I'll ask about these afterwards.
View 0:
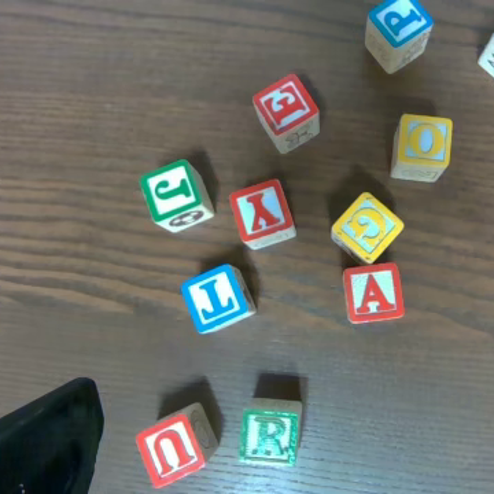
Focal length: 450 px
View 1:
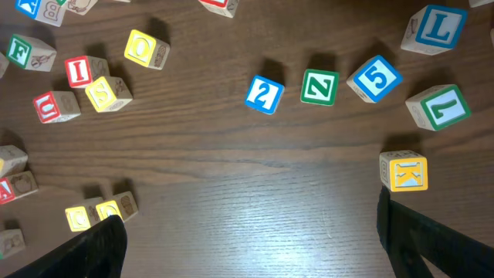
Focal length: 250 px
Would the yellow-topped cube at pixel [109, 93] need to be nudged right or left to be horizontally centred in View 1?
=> right
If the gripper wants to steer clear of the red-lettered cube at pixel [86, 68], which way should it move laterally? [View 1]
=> right
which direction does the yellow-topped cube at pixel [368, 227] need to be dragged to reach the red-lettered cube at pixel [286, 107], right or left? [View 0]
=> left
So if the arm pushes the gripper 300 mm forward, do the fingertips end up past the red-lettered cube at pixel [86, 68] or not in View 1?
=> yes
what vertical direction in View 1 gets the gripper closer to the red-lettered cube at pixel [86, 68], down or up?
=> up
